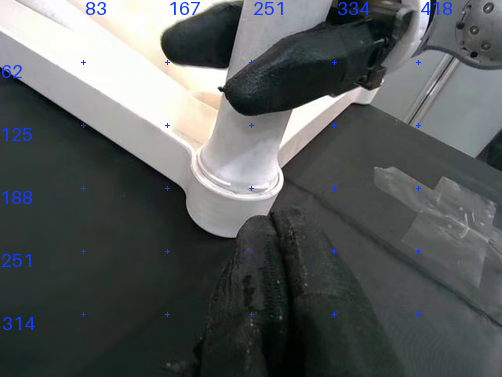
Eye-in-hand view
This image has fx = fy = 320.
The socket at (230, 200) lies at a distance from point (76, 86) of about 15 centimetres.
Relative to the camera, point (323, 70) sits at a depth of 12 centimetres.
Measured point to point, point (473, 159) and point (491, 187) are 8 centimetres apart.
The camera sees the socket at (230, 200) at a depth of 19 centimetres.
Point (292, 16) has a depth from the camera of 12 centimetres.
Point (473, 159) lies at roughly 50 centimetres from the camera.
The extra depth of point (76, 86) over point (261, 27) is 10 centimetres.
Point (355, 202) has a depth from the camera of 31 centimetres.
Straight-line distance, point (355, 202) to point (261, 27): 22 centimetres.
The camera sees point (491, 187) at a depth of 43 centimetres.
